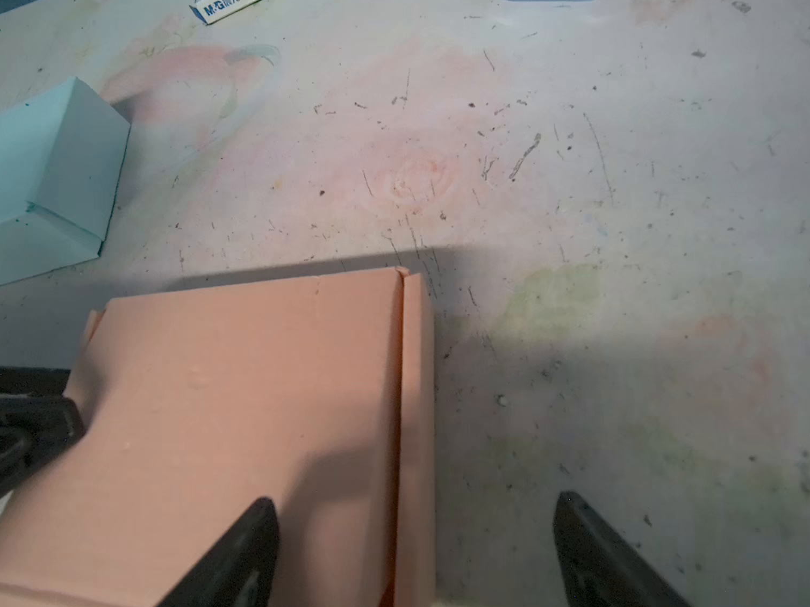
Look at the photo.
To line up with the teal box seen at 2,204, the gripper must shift left.
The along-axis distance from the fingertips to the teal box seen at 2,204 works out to 0.162m.
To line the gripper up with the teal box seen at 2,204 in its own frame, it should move 0.243m left and 0.040m up.
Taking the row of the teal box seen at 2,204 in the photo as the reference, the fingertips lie below it.
